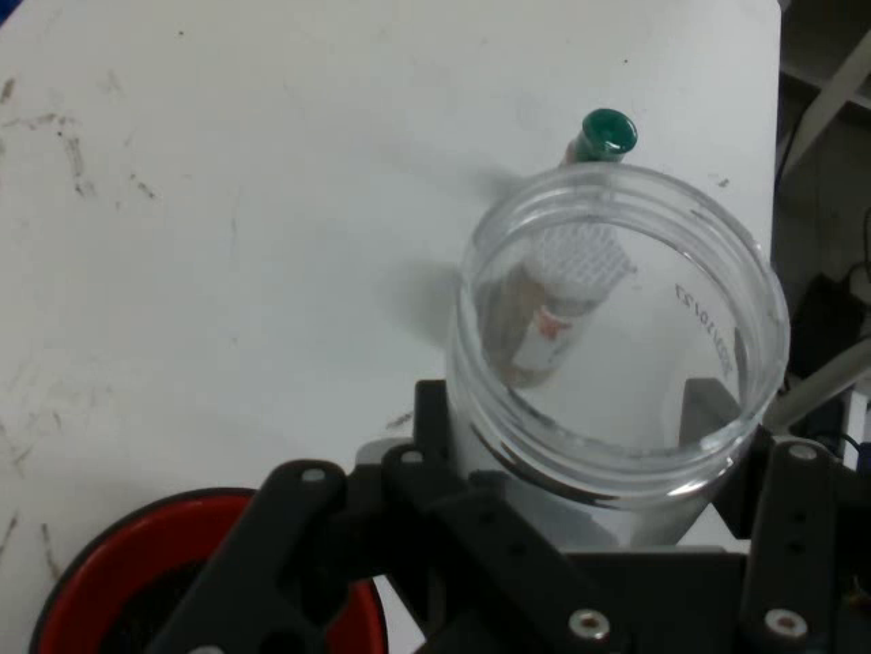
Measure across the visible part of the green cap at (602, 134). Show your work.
True span ≈ 3.7 cm
Edge pixels: (580, 134), (636, 134)
Apparent span = 636 − 580 = 56 px
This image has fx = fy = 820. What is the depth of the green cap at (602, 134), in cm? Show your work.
Distance from the camera = focal length × true span ÷ apparent span = 820 × 3.7 ÷ 56 = 54.2 cm
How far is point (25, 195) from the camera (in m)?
0.528
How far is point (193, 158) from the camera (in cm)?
57.1
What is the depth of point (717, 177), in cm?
67.4
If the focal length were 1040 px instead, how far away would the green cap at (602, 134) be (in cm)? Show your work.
Distance from the camera = focal length × true span ÷ apparent span = 1040 × 3.7 ÷ 56 = 68.7 cm
